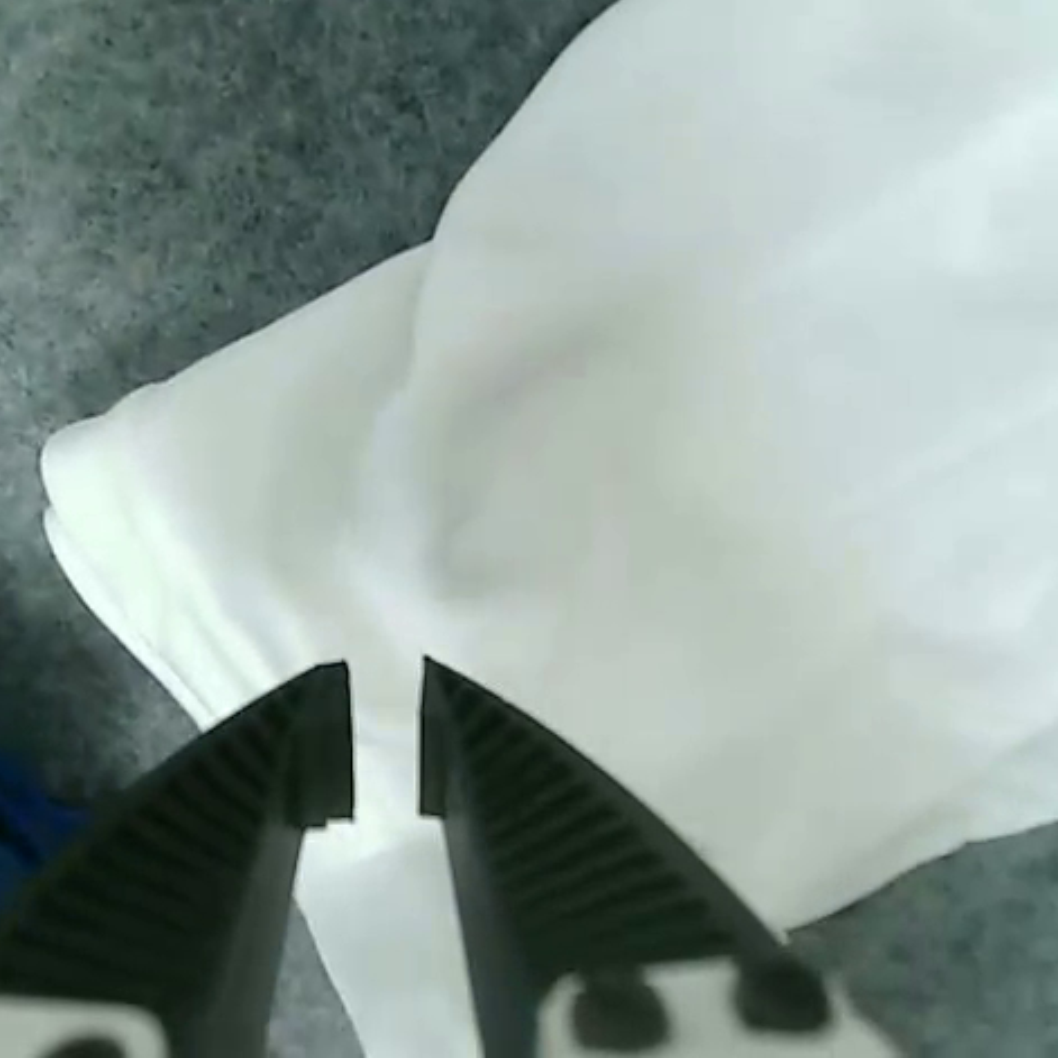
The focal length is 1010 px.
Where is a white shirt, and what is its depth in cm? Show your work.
Location: (706, 385)
Endpoints: (528, 98), (838, 908)
Span in the image = sqrt((838 - 528)^2 + (908 - 98)^2) = 867 px
Actual span ≈ 14.9 cm
Distance = focal length * actual span / span in the image = 1010 * 14.9 / 867 = 17.4 cm
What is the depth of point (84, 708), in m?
0.18
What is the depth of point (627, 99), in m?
0.15
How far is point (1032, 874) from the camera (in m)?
0.18
